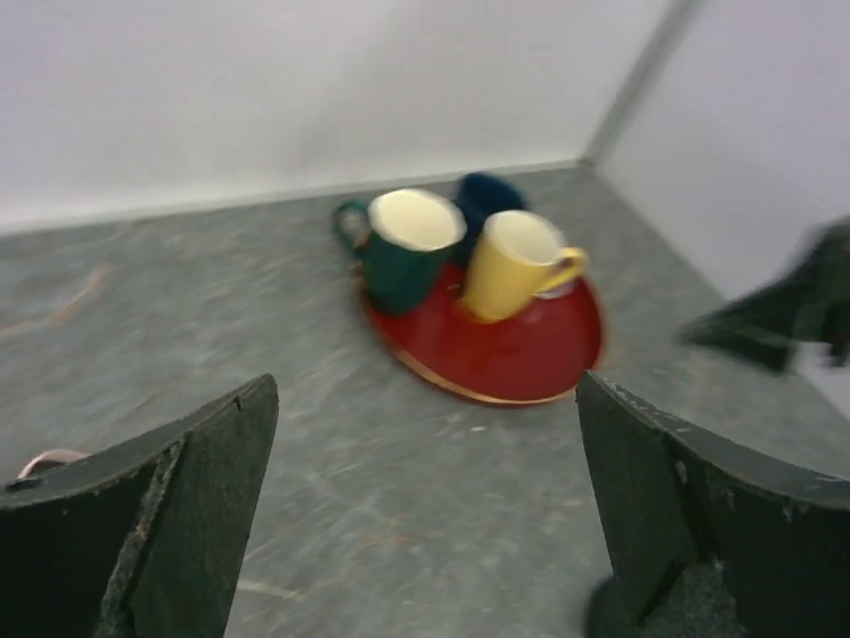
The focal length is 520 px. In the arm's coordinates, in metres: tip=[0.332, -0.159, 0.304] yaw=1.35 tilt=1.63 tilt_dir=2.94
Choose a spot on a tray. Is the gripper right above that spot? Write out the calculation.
Tray: at (492, 356)
Where the gripper would land: (318, 626)
Offset right in the picture ≈ 0.145 m
Offset up in the picture ≈ 0.263 m
Picture right, in the arm's axes = (cos(yaw), sin(yaw)) = (cos(1.35), sin(1.35)) = (0.219, 0.976)
Picture up, in the arm's axes = (-sin(yaw), cos(yaw)) = (-0.976, 0.219)
Move = offset right × picture right + offset up × picture up = 0.145 × (0.219, 0.976) + 0.263 × (-0.976, 0.219) = (-0.225, 0.199) m
New position = tip + move = (0.332, -0.159) + (-0.225, 0.199) = (0.107, 0.040) m
Distance to move = √((-0.225)² + 0.199²) = 0.300 m
Lined up (within 0.02 m)? 0.300 ≥ 0.02, so no
